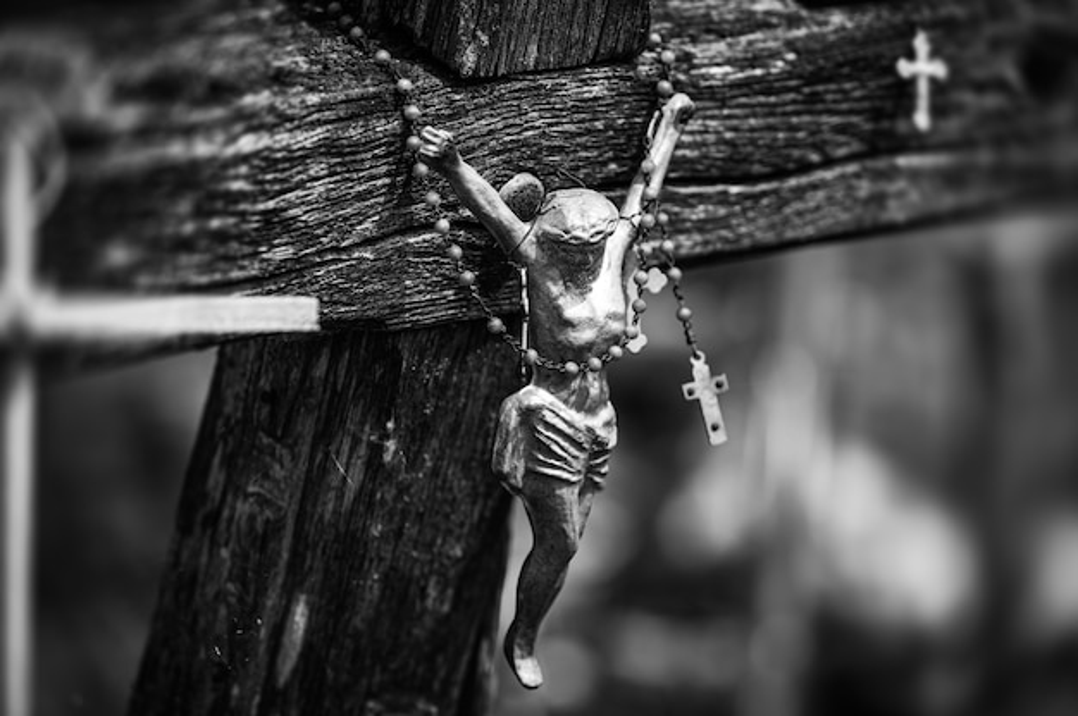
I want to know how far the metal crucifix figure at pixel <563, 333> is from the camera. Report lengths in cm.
86.2 cm

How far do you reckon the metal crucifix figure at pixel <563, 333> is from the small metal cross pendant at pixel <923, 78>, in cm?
28.2 cm

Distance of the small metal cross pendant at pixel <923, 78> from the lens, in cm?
104.0 cm

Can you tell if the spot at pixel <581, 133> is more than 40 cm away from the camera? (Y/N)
Y

